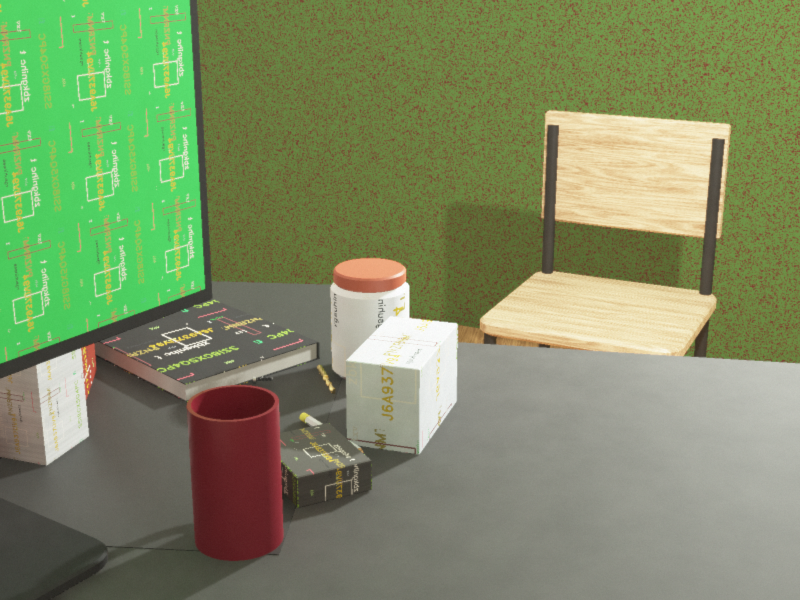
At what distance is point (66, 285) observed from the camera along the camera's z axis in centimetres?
90.0

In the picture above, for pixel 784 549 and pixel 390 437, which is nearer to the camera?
pixel 784 549

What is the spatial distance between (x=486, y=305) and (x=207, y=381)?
2.699 metres

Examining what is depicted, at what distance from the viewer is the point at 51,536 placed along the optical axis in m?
0.901

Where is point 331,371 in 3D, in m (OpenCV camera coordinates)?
(-0.071, 0.074, 1.240)

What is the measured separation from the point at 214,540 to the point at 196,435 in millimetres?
83

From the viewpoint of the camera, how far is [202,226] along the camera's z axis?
3.315 feet

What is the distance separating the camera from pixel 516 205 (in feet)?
12.109

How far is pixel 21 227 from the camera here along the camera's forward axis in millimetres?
856

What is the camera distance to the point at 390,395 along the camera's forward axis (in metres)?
1.047

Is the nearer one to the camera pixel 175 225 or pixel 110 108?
pixel 110 108

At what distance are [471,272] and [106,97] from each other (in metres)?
2.961

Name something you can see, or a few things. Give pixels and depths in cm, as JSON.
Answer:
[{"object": "book", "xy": [206, 349], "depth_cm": 124.5}]

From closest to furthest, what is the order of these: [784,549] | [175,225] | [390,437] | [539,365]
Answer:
[784,549] < [175,225] < [390,437] < [539,365]

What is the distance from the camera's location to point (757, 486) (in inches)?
39.42

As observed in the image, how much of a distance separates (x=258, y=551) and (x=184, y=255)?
0.259 metres

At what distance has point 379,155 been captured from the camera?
12.610ft

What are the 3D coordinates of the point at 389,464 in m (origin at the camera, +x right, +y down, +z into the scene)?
(-0.009, 0.143, 1.039)
